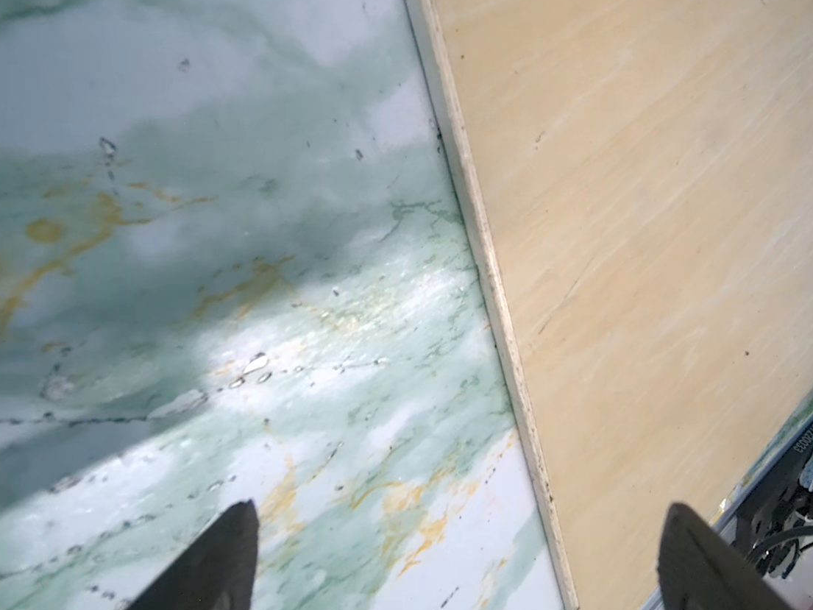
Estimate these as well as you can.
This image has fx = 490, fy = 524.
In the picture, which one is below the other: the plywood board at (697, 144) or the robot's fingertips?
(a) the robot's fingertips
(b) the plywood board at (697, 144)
(a)
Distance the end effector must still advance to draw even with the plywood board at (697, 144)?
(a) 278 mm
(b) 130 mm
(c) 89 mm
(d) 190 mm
(b)
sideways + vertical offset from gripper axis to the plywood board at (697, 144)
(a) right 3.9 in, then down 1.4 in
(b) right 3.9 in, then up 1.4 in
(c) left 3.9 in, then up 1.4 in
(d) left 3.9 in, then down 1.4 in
(b)
